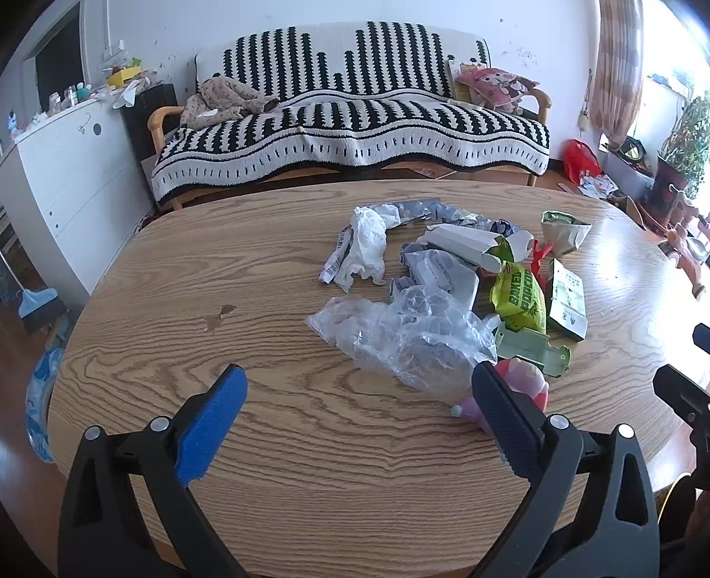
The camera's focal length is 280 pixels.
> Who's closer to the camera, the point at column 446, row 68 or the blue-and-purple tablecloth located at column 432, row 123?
I can't spot any blue-and-purple tablecloth.
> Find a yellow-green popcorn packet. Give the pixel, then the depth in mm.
column 520, row 296, 213 millimetres
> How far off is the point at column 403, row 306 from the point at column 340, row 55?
About 1399 millimetres, straight-line.
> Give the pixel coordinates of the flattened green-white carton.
column 568, row 299
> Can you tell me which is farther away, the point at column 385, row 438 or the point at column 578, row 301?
The farther one is the point at column 578, row 301.
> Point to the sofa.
column 350, row 125
